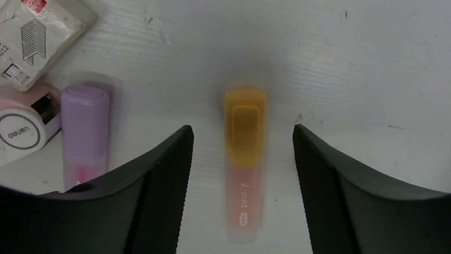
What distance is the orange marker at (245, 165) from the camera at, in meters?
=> 0.173
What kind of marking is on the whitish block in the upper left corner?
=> Dark printed stripes and lettering
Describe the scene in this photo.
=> Two dark gripper fingers reach over a pale, lightly marked surface, with an orange and pink stick-shaped item lying between them. On the left are a purple stick-shaped item, a white and pink object with an oval label, and part of a whitish block with printing on it.
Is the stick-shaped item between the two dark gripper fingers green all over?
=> No, it is orange at one end and pinkish at the other.
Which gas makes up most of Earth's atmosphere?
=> Nitrogen
